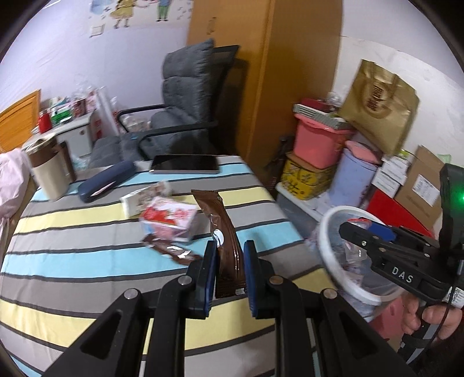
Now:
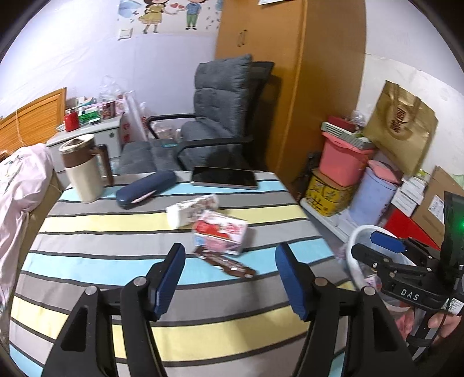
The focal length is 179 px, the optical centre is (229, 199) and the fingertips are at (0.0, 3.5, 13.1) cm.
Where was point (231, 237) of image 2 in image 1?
[178, 223]
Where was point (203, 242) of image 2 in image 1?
[153, 230]
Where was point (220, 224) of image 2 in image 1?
[169, 210]
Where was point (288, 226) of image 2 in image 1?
[250, 209]
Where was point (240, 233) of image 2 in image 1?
[188, 218]
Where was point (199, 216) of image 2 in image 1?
[148, 204]
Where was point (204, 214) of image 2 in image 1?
[153, 201]
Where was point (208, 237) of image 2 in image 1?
[155, 225]
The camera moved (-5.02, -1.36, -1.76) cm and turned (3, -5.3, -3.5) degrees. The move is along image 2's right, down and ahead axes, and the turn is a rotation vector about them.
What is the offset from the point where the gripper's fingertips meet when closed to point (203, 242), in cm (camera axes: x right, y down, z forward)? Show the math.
In image 1: (153, 230)
Lens distortion: too large to triangulate
Estimated depth ≈ 25.4 cm
Right of the camera ≈ -3.8 cm
Down from the camera ≈ 6.3 cm
Offset = (right, down, depth) - fingertips = (-3.8, 6.3, 25.4) - (0.0, 3.5, 13.1) = (-3.8, 2.8, 12.3) cm
Would closing now pinch that exact spot? no
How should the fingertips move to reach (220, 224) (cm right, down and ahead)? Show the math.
In image 1: (169, 210)
Lens distortion: too large to triangulate
Estimated depth ≈ 26.5 cm
Right of the camera = (x - centre x) · depth / focal length = (220 - 229) · 26.5 / 179 = -1.3 cm
Down from the camera = (y - centre y) · depth / focal length = (224 - 199) · 26.5 / 179 = 3.7 cm
Offset = (right, down, depth) - fingertips = (-1.3, 3.7, 26.5) - (0.0, 3.5, 13.1) = (-1.3, 0.2, 13.4) cm
Would closing now pinch that exact spot? no
